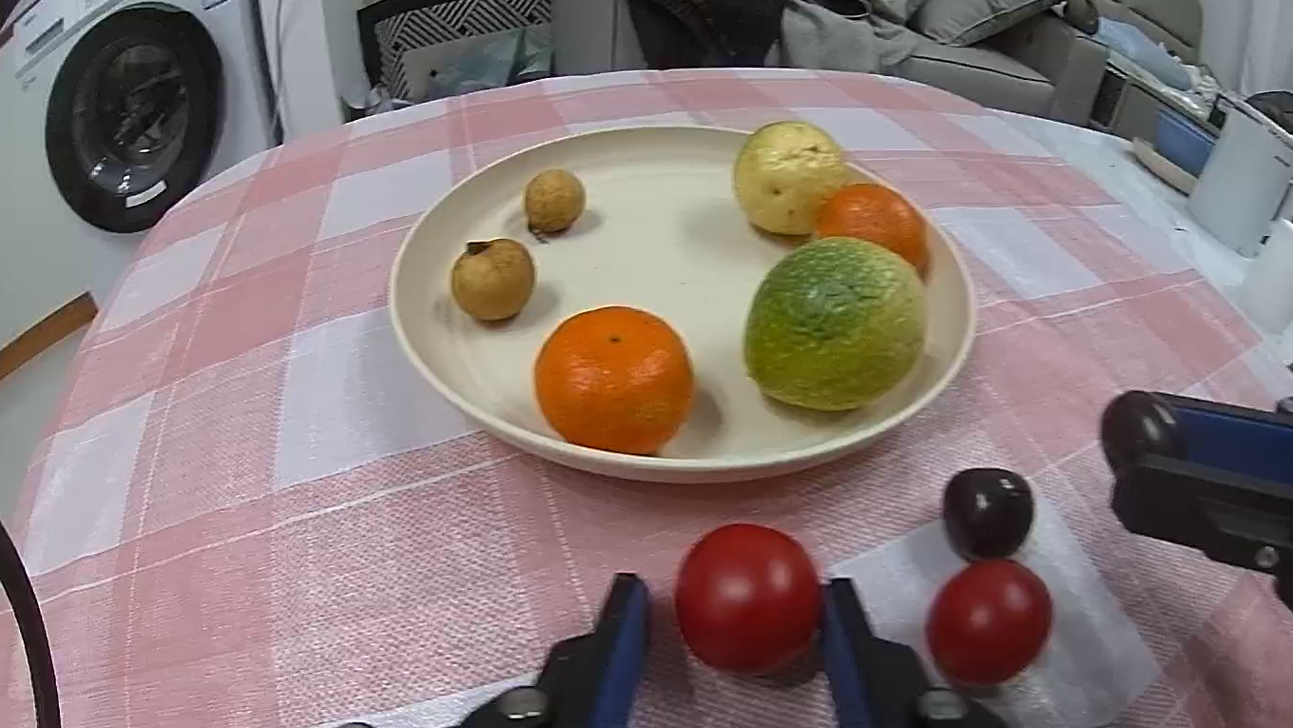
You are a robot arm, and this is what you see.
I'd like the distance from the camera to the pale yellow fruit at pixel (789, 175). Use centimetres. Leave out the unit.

19.8

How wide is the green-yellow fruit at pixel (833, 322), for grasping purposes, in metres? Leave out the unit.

0.047

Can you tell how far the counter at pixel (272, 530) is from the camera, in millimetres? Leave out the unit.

128

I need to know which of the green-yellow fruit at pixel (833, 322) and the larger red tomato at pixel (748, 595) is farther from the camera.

green-yellow fruit

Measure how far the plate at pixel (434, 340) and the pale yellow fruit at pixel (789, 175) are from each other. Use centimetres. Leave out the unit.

13.6

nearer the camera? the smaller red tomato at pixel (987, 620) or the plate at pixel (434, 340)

smaller red tomato

